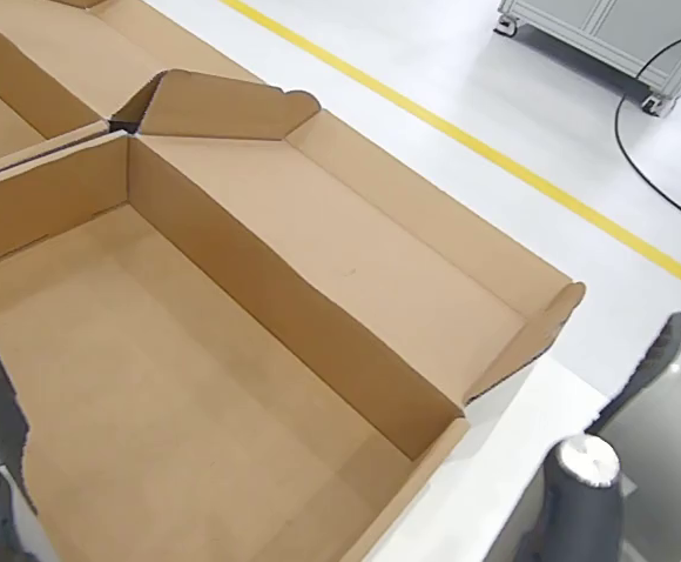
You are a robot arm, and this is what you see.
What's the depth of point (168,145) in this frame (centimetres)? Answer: The distance between the lens and point (168,145) is 44.3 cm.
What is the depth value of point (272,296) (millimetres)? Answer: Point (272,296) appears at a camera distance of 407 mm.
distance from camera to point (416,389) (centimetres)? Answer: Point (416,389) appears at a camera distance of 35.7 cm.
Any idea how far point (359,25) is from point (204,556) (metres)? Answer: In the real scene, point (359,25) and point (204,556) are separated by 2.521 m, point to point.
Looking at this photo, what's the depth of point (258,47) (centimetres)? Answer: Along the camera's viewing axis, point (258,47) is 204.0 cm out.
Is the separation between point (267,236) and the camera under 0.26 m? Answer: No.
